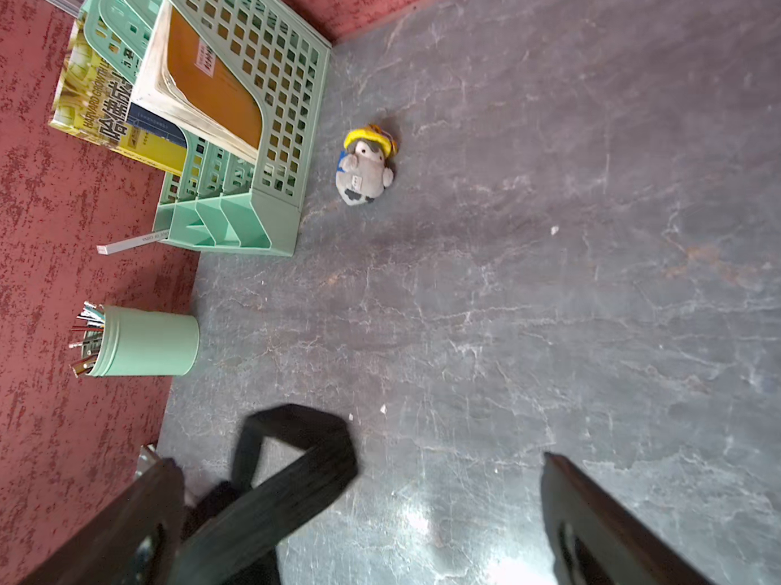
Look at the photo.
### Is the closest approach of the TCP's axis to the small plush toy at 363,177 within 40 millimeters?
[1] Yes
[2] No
1

